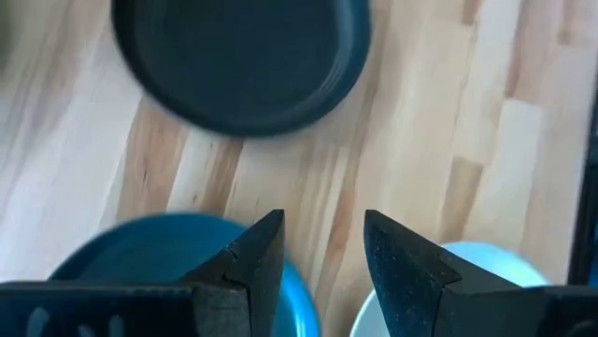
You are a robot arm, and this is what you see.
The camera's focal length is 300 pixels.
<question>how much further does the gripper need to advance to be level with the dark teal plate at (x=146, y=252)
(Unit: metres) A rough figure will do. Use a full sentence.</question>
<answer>The approach depth from the fingertips to the dark teal plate at (x=146, y=252) is about 0.09 m.</answer>
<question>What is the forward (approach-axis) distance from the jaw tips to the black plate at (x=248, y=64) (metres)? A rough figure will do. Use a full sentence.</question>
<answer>Depth-wise, along the approach, the black plate at (x=248, y=64) lies in front of the fingers by 0.17 m.</answer>
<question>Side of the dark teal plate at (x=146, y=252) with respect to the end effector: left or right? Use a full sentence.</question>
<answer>The side of the gripper that the dark teal plate at (x=146, y=252) is on is the left.</answer>
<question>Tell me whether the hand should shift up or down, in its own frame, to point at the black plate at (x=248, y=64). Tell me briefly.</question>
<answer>You'd move up.</answer>
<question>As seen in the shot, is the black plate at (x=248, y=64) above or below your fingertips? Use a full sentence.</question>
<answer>In the shot, the black plate at (x=248, y=64) is above the fingertips.</answer>
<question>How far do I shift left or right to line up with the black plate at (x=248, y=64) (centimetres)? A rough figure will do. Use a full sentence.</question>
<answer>The left-right offset of the black plate at (x=248, y=64) with respect to the end effector is 5 cm to the left.</answer>
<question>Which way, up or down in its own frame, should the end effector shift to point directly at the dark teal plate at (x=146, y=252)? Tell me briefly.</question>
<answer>The gripper should go down.</answer>
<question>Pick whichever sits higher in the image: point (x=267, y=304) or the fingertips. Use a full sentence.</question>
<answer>The fingertips are higher in the image.</answer>
